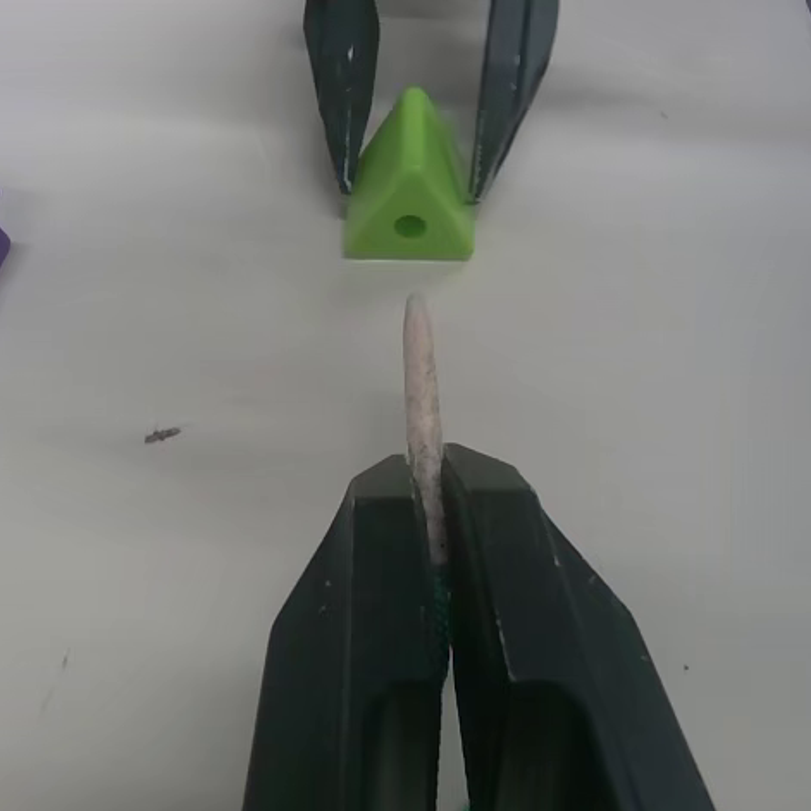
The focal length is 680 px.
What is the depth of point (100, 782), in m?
0.105
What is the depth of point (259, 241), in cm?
16.5
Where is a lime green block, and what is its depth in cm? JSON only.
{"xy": [412, 181], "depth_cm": 14.5}
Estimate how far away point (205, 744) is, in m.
0.107
